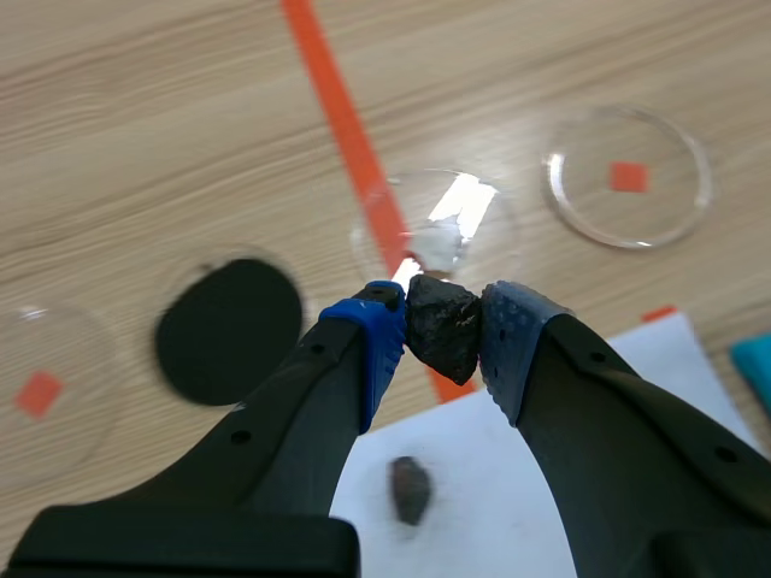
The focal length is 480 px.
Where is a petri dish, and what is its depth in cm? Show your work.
Pixel: (628, 175)
Edges: (553, 140), (703, 215)
Apparent size = √((703 − 553)² + (215 − 140)²) = 168 px
Real size ≈ 9.4 cm
Distance from the camera = focal length × real size / apparent size = 480 × 9.4 / 168 = 26.9 cm
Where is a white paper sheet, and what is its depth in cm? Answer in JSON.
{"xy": [490, 524], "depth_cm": 21.7}
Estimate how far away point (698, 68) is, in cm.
30.0
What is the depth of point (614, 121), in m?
0.288
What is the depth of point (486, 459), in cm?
22.7
